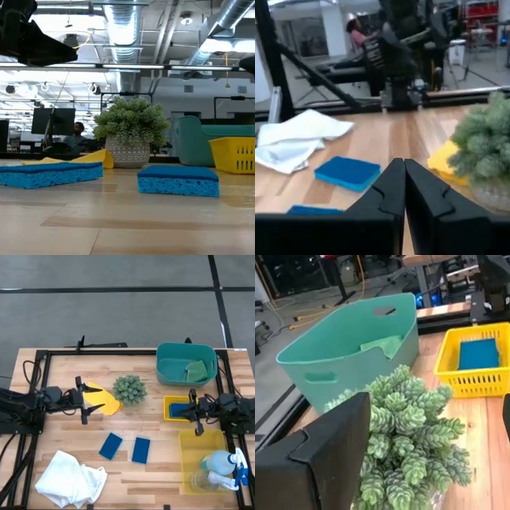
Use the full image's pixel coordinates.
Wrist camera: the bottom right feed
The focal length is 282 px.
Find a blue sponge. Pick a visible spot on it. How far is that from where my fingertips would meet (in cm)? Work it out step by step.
Where the fingertips would meet: at (440, 405), depth: about 11.0 cm
Blue sponge: at (479, 354), depth: about 47.9 cm
Forward = object depth - fingertip depth = 47.9 - 11.0 = 36.9 cm
Right of the fingertips: about 10.0 cm
Down from the fingertips: about -2.3 cm
Total distance = sqrt(forward^2 + right^2 + down^2) = sqrt(36.9^2 + 10.0^2 + (-2.3)^2) = 38.3 cm
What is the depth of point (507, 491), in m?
0.286
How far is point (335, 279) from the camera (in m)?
4.827
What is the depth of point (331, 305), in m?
4.542
